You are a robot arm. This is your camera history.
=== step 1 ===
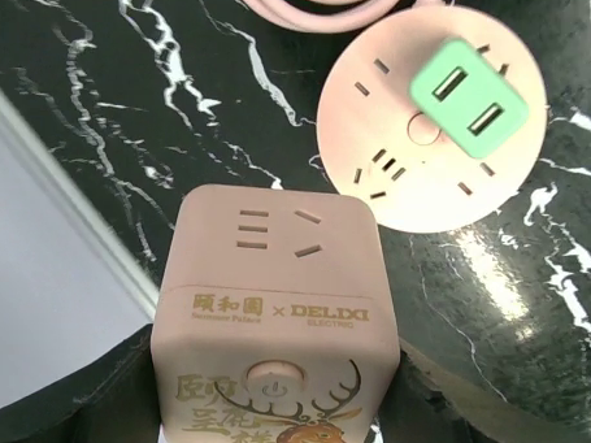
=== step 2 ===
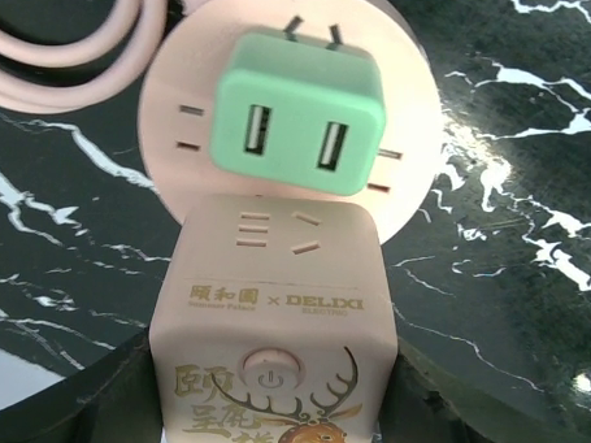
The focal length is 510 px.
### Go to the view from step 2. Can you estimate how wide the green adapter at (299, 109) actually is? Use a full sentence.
The true width of the green adapter at (299, 109) is 4.0 cm.

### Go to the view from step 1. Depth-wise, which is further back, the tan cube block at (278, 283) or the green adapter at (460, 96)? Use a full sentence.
Of the two, the tan cube block at (278, 283) and the green adapter at (460, 96), the farther is the green adapter.

